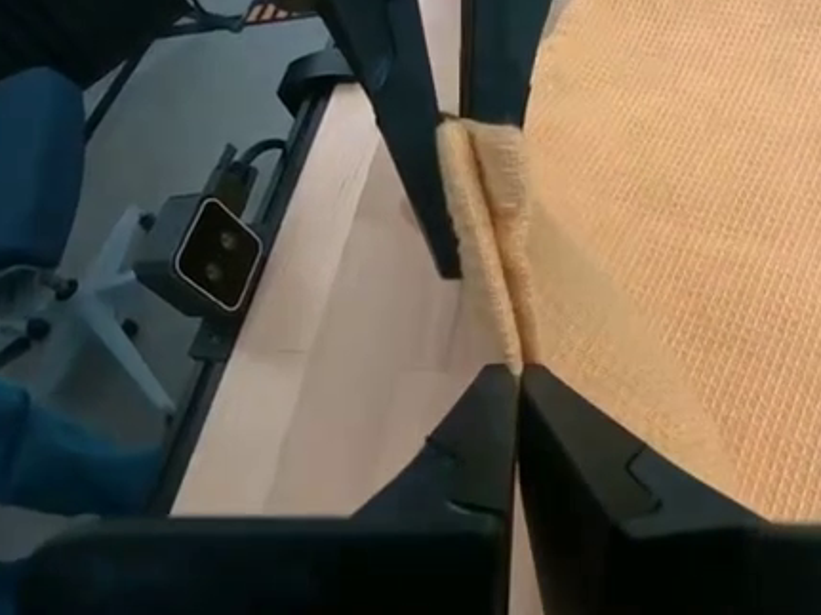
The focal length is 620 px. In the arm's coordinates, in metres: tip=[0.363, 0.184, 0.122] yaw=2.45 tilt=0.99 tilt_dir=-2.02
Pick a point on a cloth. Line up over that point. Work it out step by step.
Cloth: pixel (760, 223)
Going straight down, the gripper lands at: (618, 530)
Error right in the image ≈ 0.073 m
Error up in the image ≈ 0.112 m
Image right, in the arm's axes = (cos(yaw), sin(yaw)) = (cos(2.45), sin(2.45)) = (-0.770, 0.638)
Image up, in the arm's axes = (-sin(yaw), cos(yaw)) = (-0.638, -0.770)
Move = error right * image right + error up * image up = 0.073 * (-0.770, 0.638) + 0.112 * (-0.638, -0.770) = (-0.128, -0.040) m
Target = tip + move = (0.363, 0.184) + (-0.128, -0.040) = (0.235, 0.144) m
Length of the move = sqrt((-0.128)^2 + (-0.040)^2) = 0.134 m
Lined up already (within 0.02 m)? 0.134 >= 0.02, so no
